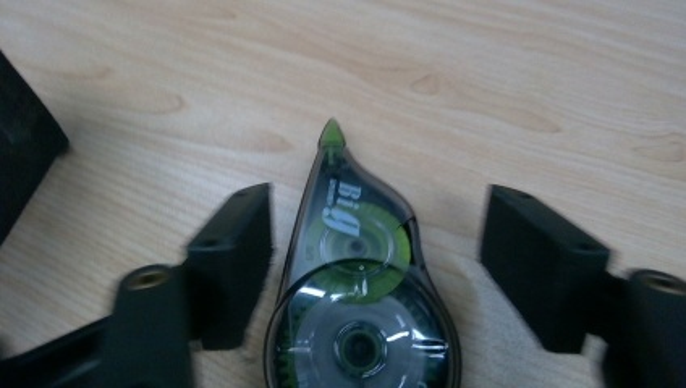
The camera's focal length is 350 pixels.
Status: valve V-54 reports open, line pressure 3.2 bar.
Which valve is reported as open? Valve V-54 is reported as open.
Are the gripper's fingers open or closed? The gripper's fingers are open, with a gap on each side of the object.
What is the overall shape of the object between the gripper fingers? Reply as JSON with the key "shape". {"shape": "teardrop"}
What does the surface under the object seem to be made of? It seems to be made of light wood or a wood-effect laminate.
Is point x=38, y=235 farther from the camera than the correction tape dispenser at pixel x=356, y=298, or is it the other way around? Point x=38, y=235, by depth.
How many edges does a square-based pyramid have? A square-based pyramid has eight edges.
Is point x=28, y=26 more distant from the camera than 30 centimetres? No.
